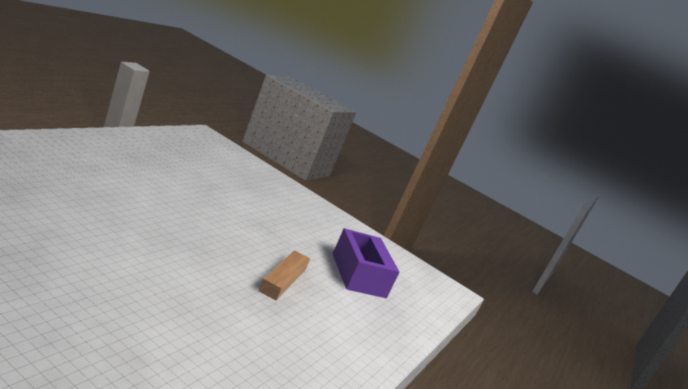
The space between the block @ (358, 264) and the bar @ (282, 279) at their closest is 4 cm.
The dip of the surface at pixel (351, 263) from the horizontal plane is 90°.
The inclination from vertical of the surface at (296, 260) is 90°.
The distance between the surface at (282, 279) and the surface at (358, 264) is 9 cm.
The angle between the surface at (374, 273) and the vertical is 0°.
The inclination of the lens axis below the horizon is 19°.
